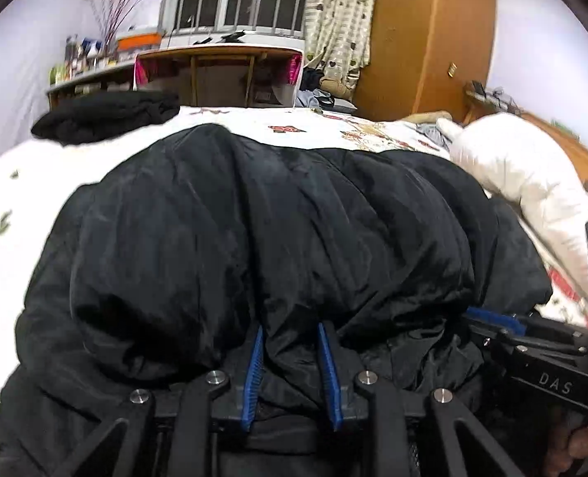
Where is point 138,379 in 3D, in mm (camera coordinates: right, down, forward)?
(-64, 56, 78)

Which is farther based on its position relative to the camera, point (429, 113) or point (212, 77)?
point (212, 77)

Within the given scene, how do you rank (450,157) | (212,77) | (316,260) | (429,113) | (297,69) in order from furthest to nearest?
(212,77) > (429,113) > (297,69) > (450,157) > (316,260)

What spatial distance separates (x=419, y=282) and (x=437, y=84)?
1.466 m

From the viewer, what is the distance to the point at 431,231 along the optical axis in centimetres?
12.8

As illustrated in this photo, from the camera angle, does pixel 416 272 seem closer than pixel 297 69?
Yes

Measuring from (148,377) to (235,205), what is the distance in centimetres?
8.5

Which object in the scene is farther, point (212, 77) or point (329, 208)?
point (212, 77)

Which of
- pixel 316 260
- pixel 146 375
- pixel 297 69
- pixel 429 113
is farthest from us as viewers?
pixel 429 113

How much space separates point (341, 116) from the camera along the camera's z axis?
107.4cm

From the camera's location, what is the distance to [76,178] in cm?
30.0

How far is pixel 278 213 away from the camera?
0.385 feet

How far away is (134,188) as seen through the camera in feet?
0.317

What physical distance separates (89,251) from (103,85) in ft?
5.904

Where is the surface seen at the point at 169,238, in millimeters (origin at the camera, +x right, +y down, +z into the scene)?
(-50, -1, 94)

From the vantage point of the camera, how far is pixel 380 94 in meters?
1.402

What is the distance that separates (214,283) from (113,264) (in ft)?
0.139

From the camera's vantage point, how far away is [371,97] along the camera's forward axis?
4.935 feet

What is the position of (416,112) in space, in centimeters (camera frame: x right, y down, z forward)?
(66.6, -70.6, 114.6)

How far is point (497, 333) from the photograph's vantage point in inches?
4.34

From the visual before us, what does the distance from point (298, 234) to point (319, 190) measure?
28mm

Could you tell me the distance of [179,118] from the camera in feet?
2.247

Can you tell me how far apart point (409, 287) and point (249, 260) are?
82mm
